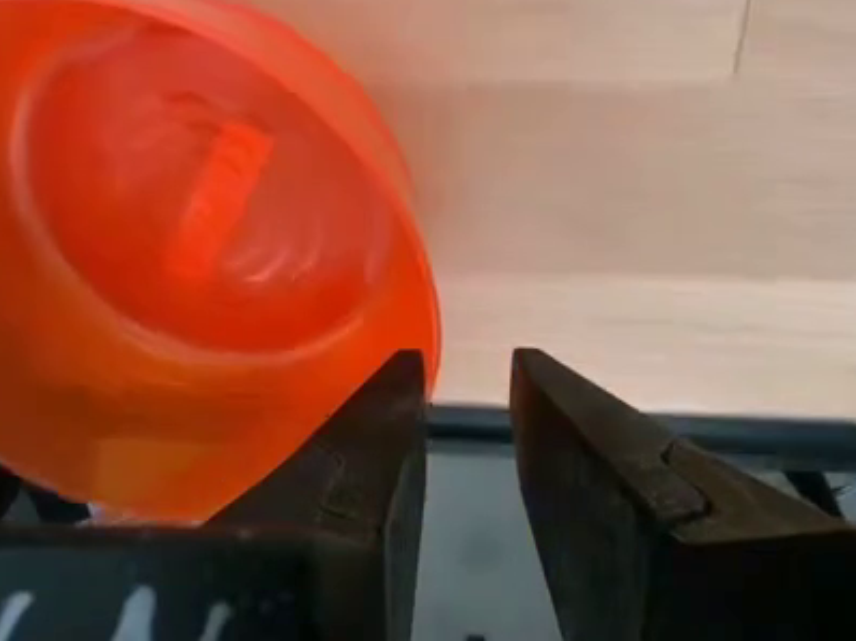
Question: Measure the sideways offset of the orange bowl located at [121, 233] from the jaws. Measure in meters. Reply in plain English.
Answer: Just about 0.078 m left.

